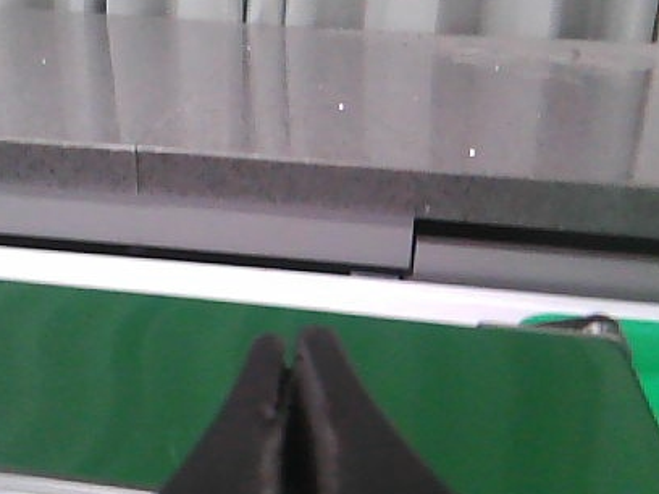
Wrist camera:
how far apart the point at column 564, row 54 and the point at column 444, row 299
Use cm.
56.8 centimeters
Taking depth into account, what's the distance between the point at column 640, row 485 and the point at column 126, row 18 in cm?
101.7 centimeters
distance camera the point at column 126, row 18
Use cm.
115.4 centimeters
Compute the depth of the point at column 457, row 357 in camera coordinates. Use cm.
41.5 centimeters
